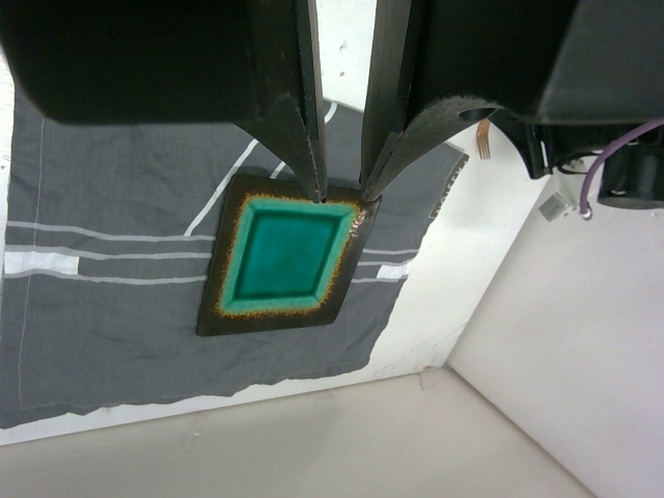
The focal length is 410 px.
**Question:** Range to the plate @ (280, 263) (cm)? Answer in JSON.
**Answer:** {"value_cm": 51.3}

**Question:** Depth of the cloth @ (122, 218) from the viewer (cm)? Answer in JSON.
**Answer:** {"value_cm": 37.9}

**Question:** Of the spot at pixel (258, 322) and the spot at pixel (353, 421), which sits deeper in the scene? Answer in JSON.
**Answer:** {"value": "spot at pixel (353, 421)"}

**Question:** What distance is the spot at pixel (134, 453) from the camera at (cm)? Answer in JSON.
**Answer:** {"value_cm": 49.5}

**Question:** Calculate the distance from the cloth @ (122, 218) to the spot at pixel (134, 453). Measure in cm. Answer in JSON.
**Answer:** {"value_cm": 30.6}

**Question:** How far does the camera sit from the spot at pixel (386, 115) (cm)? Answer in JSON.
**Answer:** {"value_cm": 8.2}

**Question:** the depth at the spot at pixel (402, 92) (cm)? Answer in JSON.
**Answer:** {"value_cm": 6.7}

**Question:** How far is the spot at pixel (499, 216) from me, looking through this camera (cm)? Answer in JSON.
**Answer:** {"value_cm": 75.0}

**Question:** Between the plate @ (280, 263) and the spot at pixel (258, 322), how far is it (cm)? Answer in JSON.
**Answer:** {"value_cm": 8.5}

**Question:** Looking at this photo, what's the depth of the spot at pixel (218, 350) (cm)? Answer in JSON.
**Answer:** {"value_cm": 51.7}

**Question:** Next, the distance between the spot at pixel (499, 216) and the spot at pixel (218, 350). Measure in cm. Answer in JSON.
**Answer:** {"value_cm": 54.2}

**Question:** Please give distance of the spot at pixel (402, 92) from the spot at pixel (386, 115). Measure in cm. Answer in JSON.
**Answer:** {"value_cm": 1.5}

